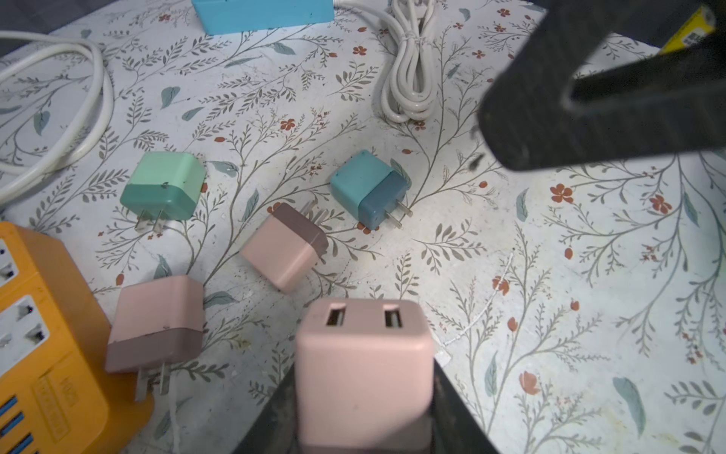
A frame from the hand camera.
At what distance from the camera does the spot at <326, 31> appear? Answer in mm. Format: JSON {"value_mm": 312}
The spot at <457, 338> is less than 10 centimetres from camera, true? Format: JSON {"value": false}
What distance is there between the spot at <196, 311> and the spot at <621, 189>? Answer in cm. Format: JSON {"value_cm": 34.1}
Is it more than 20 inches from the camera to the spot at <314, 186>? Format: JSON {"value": false}
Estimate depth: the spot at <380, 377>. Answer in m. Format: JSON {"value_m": 0.070}
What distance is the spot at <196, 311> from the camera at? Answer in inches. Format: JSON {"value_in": 6.5}
